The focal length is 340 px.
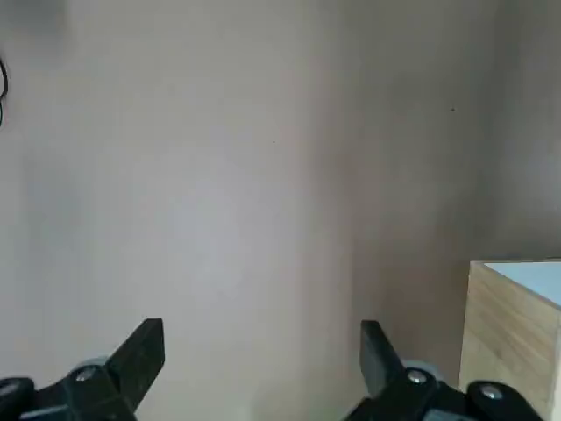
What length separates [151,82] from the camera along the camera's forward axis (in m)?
0.546

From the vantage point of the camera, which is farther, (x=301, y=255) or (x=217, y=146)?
(x=301, y=255)

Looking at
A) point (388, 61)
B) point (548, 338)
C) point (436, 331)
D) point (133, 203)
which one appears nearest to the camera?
point (548, 338)

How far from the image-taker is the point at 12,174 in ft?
1.879

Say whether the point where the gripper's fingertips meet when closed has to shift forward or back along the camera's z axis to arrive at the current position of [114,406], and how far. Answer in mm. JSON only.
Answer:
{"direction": "back", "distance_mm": 75}

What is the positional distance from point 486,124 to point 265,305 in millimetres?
491

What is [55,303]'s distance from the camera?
2.024 ft

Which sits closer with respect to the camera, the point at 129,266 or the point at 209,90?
the point at 209,90

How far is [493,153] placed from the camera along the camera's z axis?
0.570 meters

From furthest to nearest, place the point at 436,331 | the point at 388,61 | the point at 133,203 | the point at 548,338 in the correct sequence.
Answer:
1. the point at 436,331
2. the point at 133,203
3. the point at 388,61
4. the point at 548,338

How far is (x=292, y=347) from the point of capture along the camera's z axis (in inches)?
25.03

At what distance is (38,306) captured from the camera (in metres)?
0.618

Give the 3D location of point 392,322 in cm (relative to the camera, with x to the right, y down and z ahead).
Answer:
(20.4, 19.8, 62.7)

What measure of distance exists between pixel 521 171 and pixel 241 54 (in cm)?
50.9

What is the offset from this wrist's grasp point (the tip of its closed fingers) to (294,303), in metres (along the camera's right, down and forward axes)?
(0.030, 0.109, 0.463)

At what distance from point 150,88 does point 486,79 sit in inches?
21.52

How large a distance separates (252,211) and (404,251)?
0.912 feet

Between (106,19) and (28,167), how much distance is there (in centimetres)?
27.6

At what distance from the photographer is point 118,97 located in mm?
550

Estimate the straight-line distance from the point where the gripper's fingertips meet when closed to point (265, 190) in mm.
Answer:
434

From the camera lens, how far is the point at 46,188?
0.577 m

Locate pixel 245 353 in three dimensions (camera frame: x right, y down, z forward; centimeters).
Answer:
(-6.8, 25.9, 63.8)

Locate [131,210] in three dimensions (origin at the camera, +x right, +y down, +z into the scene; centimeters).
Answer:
(-26.1, -0.8, 58.5)

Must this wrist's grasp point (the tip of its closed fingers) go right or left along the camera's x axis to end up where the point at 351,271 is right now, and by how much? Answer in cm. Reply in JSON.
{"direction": "right", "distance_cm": 13.3}

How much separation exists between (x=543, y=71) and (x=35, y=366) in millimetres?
1035

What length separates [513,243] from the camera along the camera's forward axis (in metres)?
0.600

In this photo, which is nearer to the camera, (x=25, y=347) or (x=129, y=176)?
(x=129, y=176)
